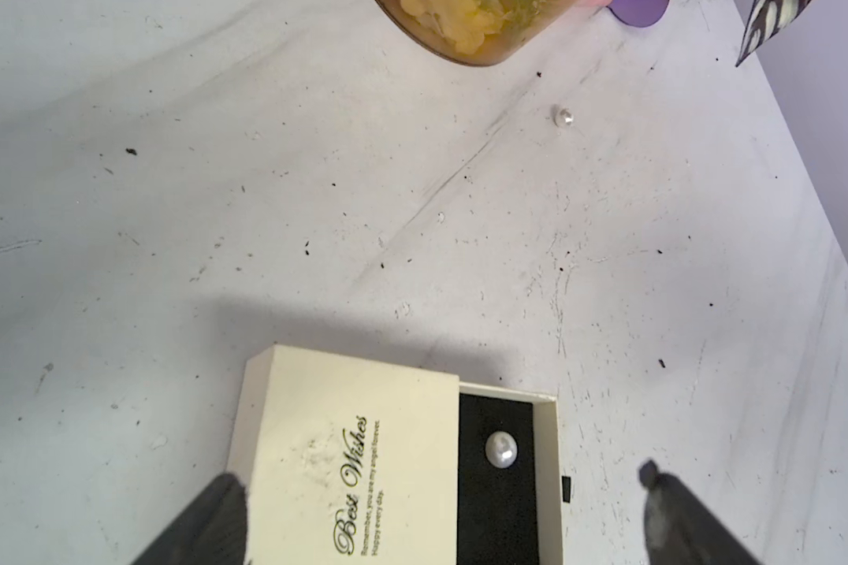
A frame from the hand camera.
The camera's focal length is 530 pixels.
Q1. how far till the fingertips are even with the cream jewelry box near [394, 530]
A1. 5.6 centimeters

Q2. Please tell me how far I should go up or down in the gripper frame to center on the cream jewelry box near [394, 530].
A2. Down 9.3 centimeters

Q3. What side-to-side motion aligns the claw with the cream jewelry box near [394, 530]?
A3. Left 2.0 centimeters

